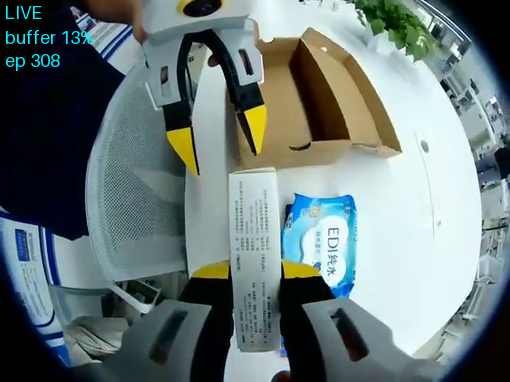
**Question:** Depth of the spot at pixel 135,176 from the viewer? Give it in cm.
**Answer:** It's roughly 23.2 centimetres from the lens.

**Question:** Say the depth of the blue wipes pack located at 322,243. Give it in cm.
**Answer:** The depth is 21.7 centimetres.

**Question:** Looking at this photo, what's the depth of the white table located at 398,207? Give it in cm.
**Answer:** Estimated at 24.8 centimetres.

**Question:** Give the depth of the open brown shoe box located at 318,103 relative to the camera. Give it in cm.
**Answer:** It's about 26.7 centimetres away.

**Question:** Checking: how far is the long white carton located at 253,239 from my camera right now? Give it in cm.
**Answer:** Approximately 8.9 centimetres.

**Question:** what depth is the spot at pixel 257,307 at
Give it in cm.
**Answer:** Its depth is about 7.9 centimetres.

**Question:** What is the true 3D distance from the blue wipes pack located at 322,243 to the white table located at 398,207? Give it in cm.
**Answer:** Best guess: 20.2 centimetres.

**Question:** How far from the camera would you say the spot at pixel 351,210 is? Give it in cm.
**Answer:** The depth is 22.3 centimetres.

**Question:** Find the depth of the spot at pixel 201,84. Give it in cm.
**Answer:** It's roughly 35.1 centimetres from the lens.

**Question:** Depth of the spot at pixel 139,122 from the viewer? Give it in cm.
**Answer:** That's 25.4 centimetres.

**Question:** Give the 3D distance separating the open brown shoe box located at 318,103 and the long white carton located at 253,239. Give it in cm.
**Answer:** Approximately 28.2 centimetres.

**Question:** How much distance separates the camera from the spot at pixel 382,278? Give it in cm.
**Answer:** Roughly 22.2 centimetres.

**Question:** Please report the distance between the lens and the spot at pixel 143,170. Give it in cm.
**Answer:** Approximately 25.1 centimetres.

